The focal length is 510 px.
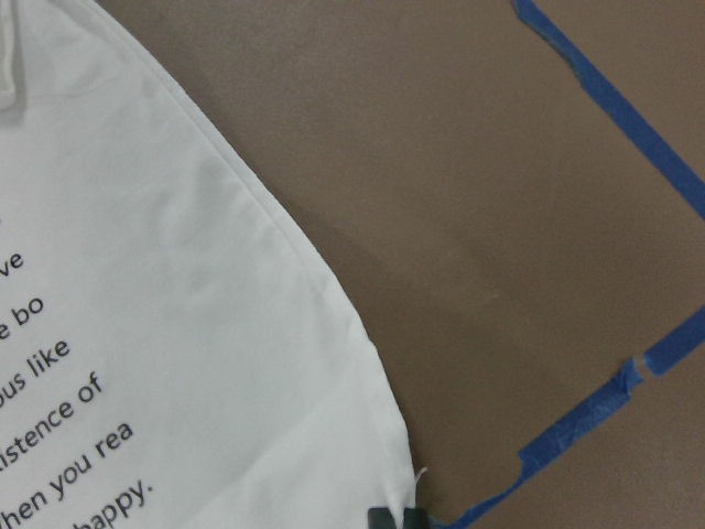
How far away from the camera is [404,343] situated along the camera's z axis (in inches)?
8.01

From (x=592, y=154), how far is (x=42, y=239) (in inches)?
9.21

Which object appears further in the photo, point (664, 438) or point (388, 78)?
point (388, 78)

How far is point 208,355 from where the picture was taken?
20.6 centimetres

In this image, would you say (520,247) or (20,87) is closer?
(520,247)

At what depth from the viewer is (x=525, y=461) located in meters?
0.193

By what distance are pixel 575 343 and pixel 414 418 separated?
0.225 feet

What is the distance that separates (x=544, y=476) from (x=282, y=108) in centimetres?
18.3

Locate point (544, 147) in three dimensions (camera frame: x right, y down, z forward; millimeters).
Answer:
(78, -47, 208)

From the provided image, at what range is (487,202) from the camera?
0.681ft

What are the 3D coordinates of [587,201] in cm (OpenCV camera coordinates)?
(9.4, -2.5, 20.4)

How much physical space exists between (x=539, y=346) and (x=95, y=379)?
178mm

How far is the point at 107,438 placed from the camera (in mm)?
204

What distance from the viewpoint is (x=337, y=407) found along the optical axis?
19.4cm

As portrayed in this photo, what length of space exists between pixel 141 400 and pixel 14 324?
0.212ft

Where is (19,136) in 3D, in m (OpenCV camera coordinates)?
(-0.151, -0.057, 0.230)

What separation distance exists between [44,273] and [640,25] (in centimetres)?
27.2

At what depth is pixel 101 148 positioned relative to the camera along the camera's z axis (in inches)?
8.85

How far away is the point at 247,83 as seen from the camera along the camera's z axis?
22.6 centimetres

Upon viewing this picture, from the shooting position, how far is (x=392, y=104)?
217 millimetres

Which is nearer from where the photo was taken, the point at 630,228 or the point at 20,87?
the point at 630,228
